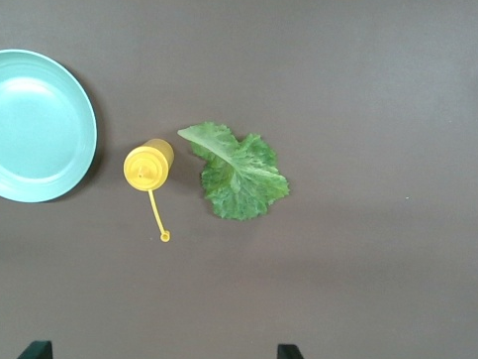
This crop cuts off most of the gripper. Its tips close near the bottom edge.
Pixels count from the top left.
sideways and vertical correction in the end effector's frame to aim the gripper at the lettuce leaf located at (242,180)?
right 0.083 m; up 0.061 m
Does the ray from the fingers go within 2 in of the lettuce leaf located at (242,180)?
no
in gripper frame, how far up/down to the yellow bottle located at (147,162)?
up 0.084 m
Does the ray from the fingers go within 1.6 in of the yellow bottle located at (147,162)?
no
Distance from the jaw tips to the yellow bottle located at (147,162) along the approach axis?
0.241 m
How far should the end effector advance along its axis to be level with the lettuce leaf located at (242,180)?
0.377 m
